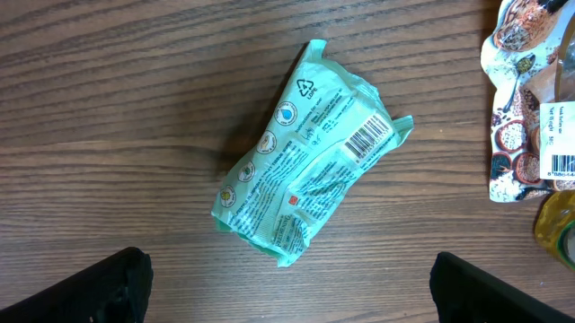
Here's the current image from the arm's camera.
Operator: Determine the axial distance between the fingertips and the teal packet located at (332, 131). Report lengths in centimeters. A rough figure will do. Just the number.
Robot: 8
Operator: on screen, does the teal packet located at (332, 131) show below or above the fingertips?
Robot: above
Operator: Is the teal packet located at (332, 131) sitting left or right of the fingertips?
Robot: right
